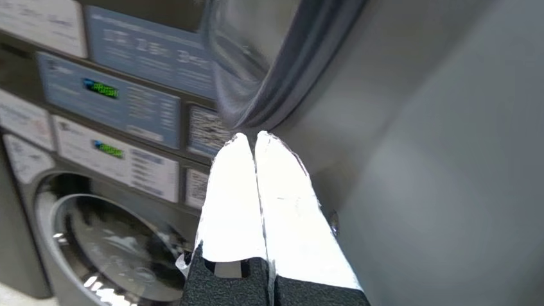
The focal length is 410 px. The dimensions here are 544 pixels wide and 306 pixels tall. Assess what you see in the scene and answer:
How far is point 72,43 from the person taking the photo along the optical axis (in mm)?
640

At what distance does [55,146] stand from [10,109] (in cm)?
12.5

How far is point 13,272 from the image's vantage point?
134.1cm

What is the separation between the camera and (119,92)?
0.663 m

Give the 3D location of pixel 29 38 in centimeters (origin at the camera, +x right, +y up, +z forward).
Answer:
(-41.4, 19.6, 66.8)

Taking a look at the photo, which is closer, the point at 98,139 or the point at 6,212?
the point at 98,139

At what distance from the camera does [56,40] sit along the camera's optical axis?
0.647m

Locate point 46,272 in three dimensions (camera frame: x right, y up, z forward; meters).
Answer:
(-0.784, -0.415, 1.350)

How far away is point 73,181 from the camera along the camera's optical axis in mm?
879

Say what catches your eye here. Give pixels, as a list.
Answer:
- open dryer door (294, 40)

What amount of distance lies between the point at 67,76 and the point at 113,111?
10.1 centimetres

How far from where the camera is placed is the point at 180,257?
0.887 metres

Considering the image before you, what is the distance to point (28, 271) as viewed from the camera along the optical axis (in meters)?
1.310

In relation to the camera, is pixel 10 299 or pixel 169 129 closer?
pixel 169 129

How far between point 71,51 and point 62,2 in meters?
0.080

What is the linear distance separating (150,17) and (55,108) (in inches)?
12.64

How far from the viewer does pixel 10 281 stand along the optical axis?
140.1 cm

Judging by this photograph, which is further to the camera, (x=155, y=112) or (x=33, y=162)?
(x=33, y=162)
